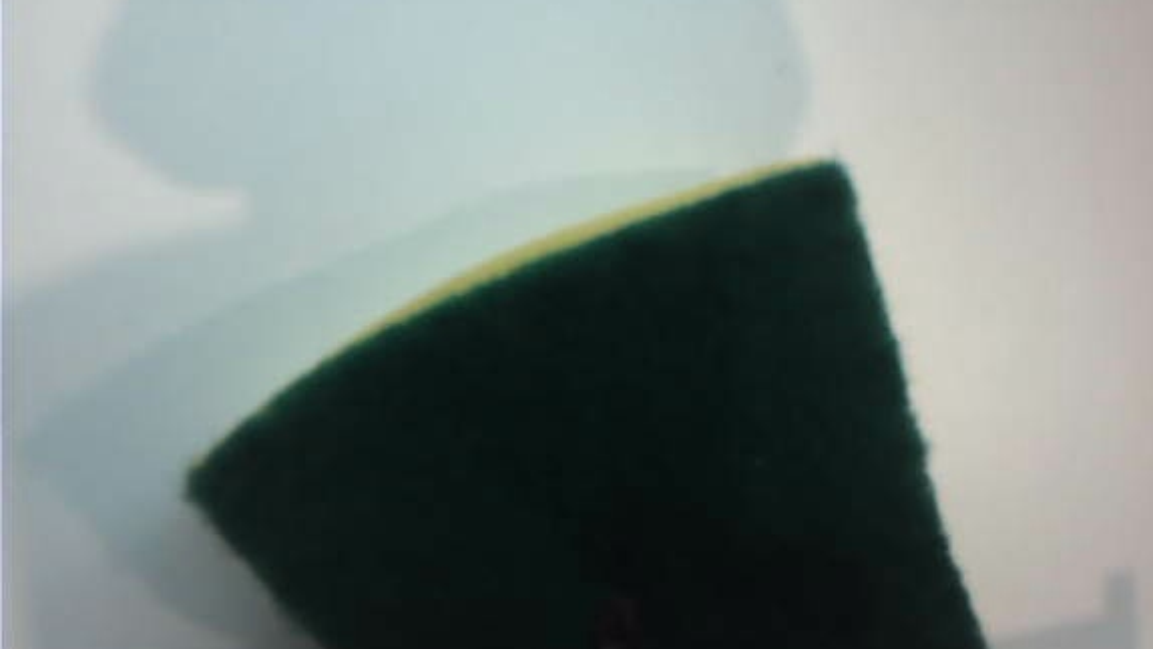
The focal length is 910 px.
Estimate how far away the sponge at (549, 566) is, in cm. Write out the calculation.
True size: about 6.8 cm
Edge pixels: (318, 638), (925, 452)
Size in the image = sqrt((925 - 318)^2 + (638 - 452)^2) = 635 px
Distance from the camera = focal length * true size / size in the image = 910 * 6.8 / 635 = 9.7 cm
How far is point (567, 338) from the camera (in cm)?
8.8
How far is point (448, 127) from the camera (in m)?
0.108
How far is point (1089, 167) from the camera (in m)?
0.140
